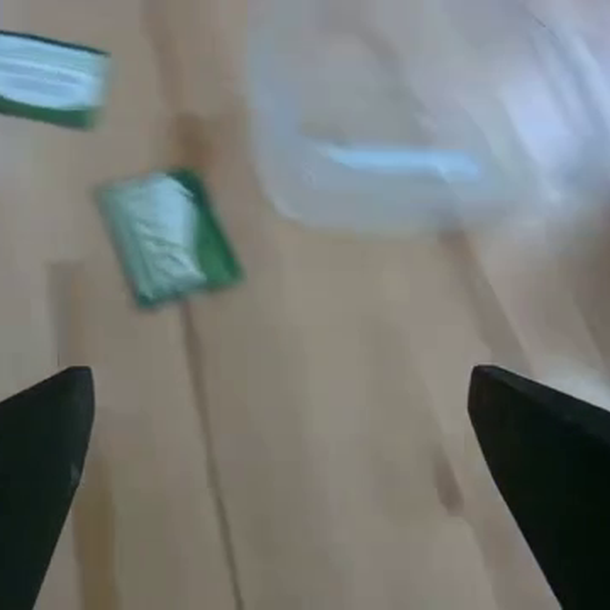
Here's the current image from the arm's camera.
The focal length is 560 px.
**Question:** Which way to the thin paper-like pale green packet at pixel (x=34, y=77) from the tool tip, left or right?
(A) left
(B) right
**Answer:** A

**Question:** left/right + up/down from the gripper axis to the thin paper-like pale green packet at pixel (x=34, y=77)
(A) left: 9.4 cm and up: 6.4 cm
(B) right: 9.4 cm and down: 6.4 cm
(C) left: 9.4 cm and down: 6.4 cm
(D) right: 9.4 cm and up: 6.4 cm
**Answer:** A

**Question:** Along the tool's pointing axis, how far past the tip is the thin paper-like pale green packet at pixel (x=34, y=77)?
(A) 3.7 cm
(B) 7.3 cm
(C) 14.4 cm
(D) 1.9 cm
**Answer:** C

